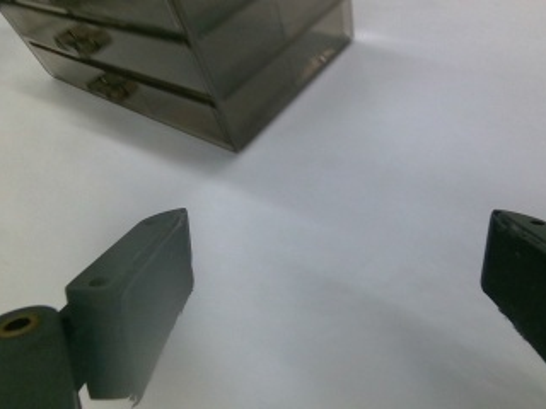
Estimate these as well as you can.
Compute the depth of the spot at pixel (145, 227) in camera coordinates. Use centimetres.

8.9

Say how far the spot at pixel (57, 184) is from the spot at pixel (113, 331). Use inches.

8.3

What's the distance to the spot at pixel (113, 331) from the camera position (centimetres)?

6.7

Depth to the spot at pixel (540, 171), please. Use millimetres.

160

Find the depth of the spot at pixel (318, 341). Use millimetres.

141

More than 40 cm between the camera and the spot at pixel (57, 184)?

no

